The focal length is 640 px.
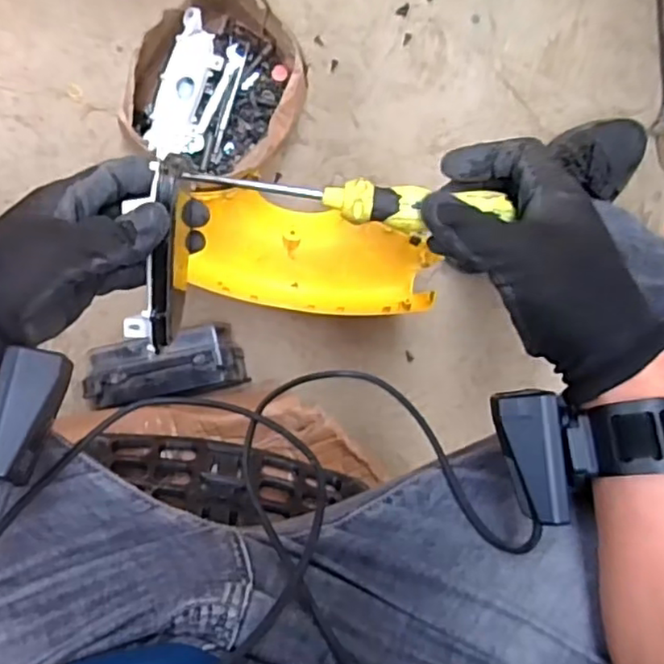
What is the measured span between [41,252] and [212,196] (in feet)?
1.327

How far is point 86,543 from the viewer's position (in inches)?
14.51

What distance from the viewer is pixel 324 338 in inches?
31.74

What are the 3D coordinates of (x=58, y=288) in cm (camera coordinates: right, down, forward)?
(-14.6, -2.3, 32.9)

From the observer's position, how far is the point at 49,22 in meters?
0.719

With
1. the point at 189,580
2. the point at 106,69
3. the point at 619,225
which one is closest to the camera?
the point at 189,580

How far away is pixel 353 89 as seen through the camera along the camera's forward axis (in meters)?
0.782

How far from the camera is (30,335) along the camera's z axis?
1.137 feet

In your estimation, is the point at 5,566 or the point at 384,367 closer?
the point at 5,566

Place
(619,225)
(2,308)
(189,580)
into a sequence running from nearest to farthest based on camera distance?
(2,308)
(189,580)
(619,225)

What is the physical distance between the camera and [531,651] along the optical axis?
1.191 ft

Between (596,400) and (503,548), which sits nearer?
(596,400)

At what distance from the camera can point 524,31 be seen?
820 mm

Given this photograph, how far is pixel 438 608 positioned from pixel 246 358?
18.32 inches

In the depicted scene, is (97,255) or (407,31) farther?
(407,31)

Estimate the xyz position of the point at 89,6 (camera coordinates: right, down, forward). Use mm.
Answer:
(-287, -387, 732)

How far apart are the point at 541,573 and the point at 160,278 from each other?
10.99 inches

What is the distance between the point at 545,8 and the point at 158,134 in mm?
510

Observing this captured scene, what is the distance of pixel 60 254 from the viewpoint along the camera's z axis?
0.320 meters

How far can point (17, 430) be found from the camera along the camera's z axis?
1.026ft

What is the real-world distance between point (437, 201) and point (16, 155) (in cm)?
57.5

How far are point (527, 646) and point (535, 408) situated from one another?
13.3cm

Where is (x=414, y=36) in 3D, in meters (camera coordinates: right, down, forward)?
(0.100, -0.364, 0.793)
